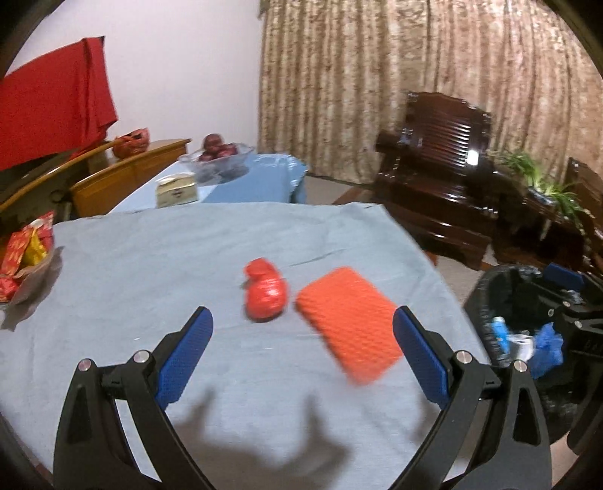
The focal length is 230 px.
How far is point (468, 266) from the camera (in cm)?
112.8
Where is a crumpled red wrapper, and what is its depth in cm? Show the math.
Pixel: (264, 295)
Opposite edges: (244, 290), (288, 289)
Size in the image = √((288 - 244)² + (290 - 289)²) = 44 px
Actual size ≈ 5.3 cm
Distance from the camera = focal length · actual size / size in the image = 230 · 5.3 / 44 = 27.7 cm
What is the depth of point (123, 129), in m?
1.040
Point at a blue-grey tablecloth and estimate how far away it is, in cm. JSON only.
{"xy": [150, 279], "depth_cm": 31.9}
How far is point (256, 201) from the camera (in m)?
0.569
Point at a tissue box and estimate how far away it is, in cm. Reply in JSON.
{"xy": [176, 189], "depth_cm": 52.1}
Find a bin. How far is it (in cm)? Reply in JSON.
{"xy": [501, 287], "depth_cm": 30.8}
